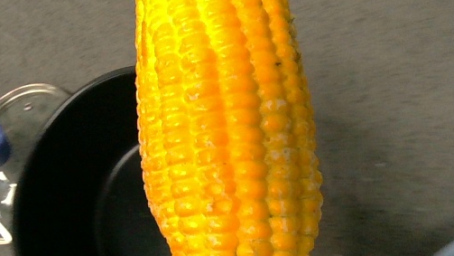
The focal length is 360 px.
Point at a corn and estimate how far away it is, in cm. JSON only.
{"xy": [224, 141], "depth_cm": 8.0}
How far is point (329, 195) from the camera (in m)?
0.253
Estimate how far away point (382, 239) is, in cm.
23.1
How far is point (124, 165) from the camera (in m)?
0.317
